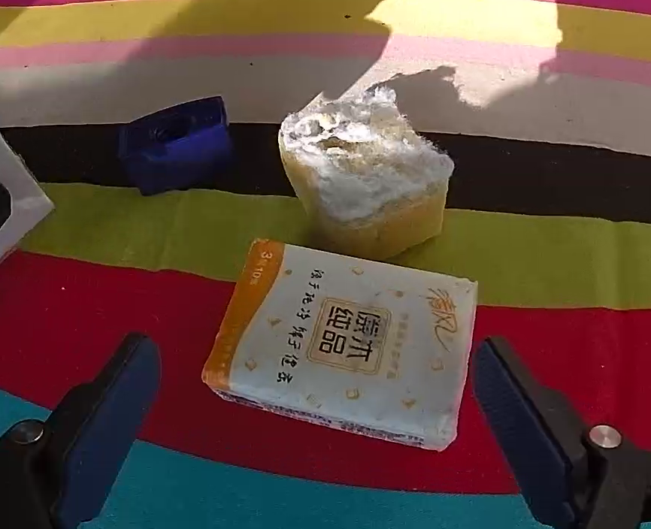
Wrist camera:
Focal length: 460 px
Question: Estimate the distance that separates the spot at pixel (x=291, y=199) and the spot at pixel (x=582, y=410).
1) 138 millimeters 2) 302 millimeters
Answer: 1

Question: How far into the scene is the spot at pixel (x=124, y=470), counting from the camera?
1) 136 millimeters 2) 196 millimeters
Answer: 1

Question: please estimate depth for the spot at pixel (x=196, y=137)
1) 178 millimeters 2) 31 millimeters 3) 100 millimeters 4) 56 millimeters
Answer: 1

Question: Of the spot at pixel (x=582, y=410) and the spot at pixel (x=274, y=106), which is a longer way from the camera?
1) the spot at pixel (x=274, y=106) 2) the spot at pixel (x=582, y=410)
Answer: 1

Question: What's farther from the viewpoint: the spot at pixel (x=252, y=99) or the spot at pixel (x=291, y=199)?
1) the spot at pixel (x=252, y=99) 2) the spot at pixel (x=291, y=199)
Answer: 1

Question: Give me the range from the camera to the spot at pixel (x=86, y=307).
1) 83 millimeters 2) 170 millimeters
Answer: 2

Question: Tell me the distance between the spot at pixel (x=86, y=307) and the spot at pixel (x=274, y=106).
1) 541 millimeters 2) 133 millimeters 3) 1093 millimeters 4) 268 millimeters
Answer: 2

